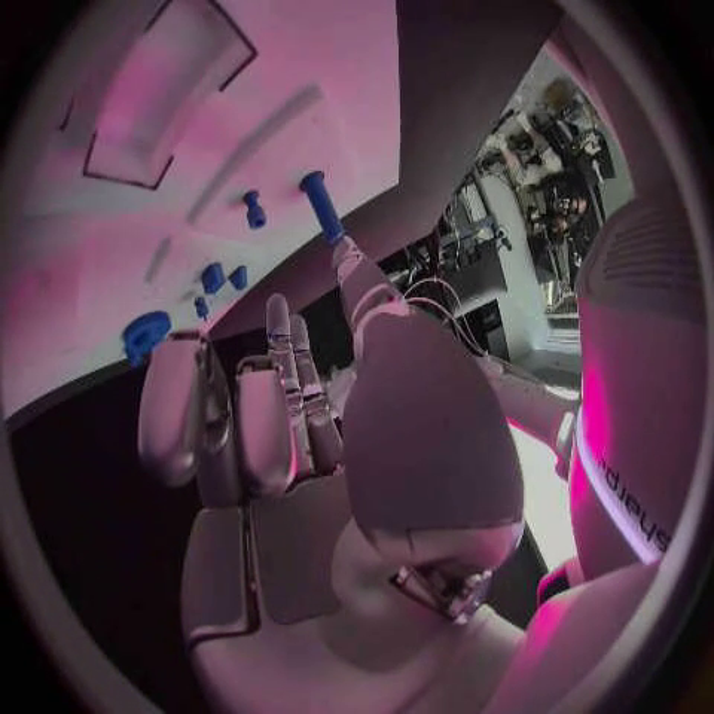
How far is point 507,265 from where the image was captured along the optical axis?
2.17m

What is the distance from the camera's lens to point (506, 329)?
2.36 m

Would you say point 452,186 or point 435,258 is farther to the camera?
point 435,258

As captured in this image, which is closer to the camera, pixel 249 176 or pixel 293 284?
pixel 249 176

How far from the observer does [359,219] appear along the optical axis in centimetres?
27.1

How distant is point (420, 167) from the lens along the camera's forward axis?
0.643ft

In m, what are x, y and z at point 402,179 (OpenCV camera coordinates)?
(0.065, -0.179, 0.210)

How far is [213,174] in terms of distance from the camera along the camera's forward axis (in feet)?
0.27

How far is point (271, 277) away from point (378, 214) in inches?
7.51

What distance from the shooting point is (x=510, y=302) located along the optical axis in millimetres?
2261

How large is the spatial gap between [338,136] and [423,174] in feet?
0.54

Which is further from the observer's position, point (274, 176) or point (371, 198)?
point (371, 198)

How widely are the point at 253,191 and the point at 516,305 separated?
3254mm

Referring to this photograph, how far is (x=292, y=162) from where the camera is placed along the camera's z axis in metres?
0.11

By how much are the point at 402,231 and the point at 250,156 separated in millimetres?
413

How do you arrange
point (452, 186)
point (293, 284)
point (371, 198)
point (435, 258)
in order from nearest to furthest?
point (371, 198)
point (452, 186)
point (293, 284)
point (435, 258)

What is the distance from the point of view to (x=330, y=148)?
11.8cm

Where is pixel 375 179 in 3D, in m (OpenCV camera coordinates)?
(0.027, -0.155, 0.185)

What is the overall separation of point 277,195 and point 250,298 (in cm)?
23.2

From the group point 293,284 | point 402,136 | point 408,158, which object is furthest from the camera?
point 293,284

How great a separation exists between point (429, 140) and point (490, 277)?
1413 millimetres

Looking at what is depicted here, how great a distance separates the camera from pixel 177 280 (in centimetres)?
14.4

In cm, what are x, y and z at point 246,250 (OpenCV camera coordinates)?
(-10.8, -8.8, 18.0)
